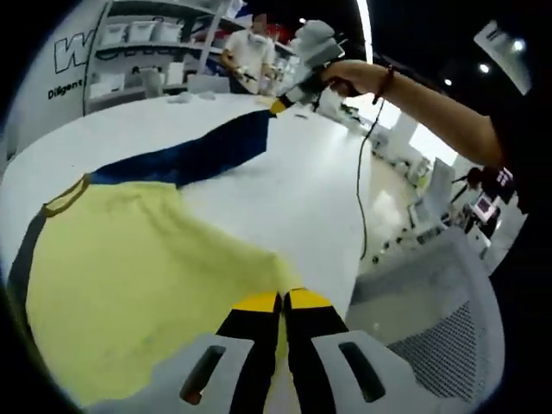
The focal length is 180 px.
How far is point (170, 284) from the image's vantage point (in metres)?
0.16

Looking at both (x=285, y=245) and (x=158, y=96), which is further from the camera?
(x=158, y=96)

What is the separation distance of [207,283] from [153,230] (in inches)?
4.05

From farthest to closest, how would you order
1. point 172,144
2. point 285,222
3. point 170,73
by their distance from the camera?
1. point 170,73
2. point 172,144
3. point 285,222

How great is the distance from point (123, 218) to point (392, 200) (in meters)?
3.31

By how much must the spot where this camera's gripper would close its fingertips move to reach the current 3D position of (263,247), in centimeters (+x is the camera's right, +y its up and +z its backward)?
(-1.9, -0.4, -11.6)

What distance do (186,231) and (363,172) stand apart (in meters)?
0.63

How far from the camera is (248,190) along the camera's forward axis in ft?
1.08

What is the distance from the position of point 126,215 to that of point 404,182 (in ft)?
16.83

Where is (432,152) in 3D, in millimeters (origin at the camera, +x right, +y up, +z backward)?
(4302, 1530, -3659)

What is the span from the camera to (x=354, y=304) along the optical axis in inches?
9.51

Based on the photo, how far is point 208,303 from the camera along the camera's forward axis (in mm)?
154

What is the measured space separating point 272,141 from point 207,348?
0.58 metres

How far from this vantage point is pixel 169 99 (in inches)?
28.03

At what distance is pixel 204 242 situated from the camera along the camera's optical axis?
0.21m

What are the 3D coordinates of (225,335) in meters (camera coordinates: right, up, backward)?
(-0.023, -0.054, -0.061)

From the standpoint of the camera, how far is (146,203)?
21.9 cm

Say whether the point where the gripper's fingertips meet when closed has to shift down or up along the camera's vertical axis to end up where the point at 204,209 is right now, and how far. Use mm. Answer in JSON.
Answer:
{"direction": "up", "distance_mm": 47}

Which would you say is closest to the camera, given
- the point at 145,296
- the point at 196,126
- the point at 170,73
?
the point at 145,296

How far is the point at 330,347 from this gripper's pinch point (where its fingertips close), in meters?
0.08

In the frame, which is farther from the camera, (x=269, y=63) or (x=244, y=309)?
(x=269, y=63)

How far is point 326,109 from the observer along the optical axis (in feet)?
8.66

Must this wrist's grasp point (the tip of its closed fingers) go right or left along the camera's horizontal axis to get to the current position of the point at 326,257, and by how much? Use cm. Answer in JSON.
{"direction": "right", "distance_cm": 7.1}

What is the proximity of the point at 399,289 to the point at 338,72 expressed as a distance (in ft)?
1.04

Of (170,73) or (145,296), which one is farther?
(170,73)

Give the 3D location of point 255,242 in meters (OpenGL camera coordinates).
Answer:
(-0.033, -0.049, -0.242)

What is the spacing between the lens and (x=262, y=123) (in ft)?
1.08
